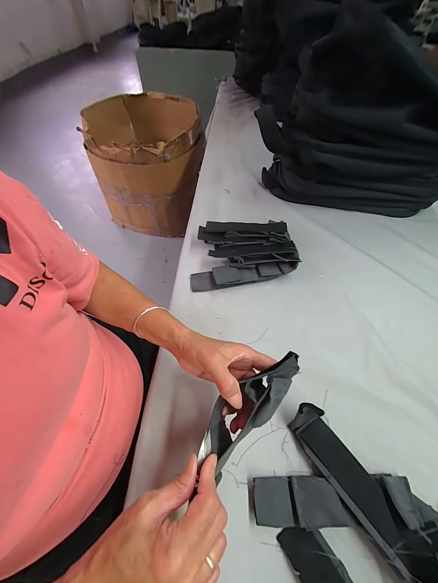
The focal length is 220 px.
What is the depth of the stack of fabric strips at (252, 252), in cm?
49.0
